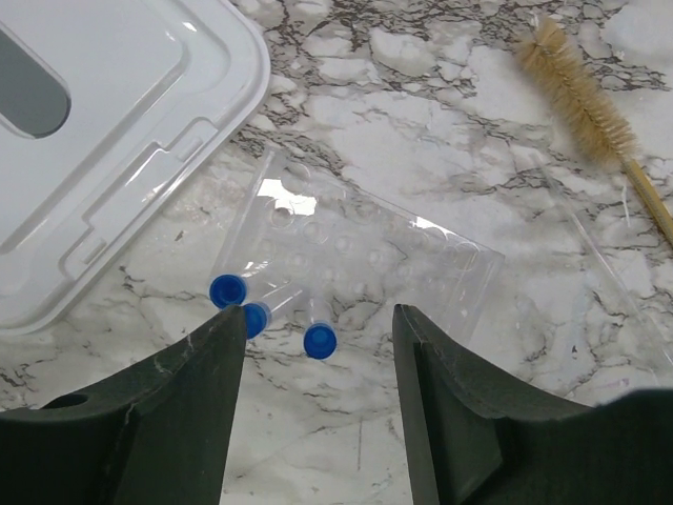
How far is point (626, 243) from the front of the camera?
0.272 meters

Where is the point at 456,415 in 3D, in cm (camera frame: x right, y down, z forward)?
(2.0, 2.7, 7.4)

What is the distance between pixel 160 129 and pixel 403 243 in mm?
144

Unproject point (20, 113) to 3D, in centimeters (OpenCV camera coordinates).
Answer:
(-16.0, -7.1, 23.2)

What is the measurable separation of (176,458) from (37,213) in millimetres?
204

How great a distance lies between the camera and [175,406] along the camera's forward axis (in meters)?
0.081

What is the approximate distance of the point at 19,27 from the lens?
0.760 ft

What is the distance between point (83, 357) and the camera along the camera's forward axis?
250 mm

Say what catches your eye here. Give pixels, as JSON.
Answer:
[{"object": "blue-capped tubes", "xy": [320, 339]}]

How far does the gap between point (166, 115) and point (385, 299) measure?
154 mm

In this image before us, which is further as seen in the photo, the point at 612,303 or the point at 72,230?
the point at 612,303

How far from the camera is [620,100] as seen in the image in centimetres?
27.1

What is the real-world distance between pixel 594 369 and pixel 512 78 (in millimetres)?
182

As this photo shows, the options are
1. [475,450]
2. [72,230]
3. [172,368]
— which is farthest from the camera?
[72,230]

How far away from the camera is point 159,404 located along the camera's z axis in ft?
0.243

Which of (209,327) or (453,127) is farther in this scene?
(453,127)

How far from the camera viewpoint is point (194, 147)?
240 mm

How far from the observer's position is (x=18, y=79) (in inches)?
9.12
